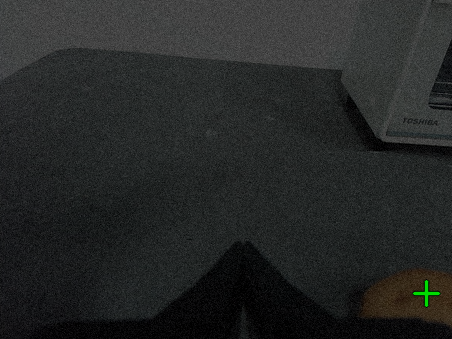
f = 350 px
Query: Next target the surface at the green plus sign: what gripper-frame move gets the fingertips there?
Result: Right 10.4 cm, down 5.7 cm, forward 5.9 cm
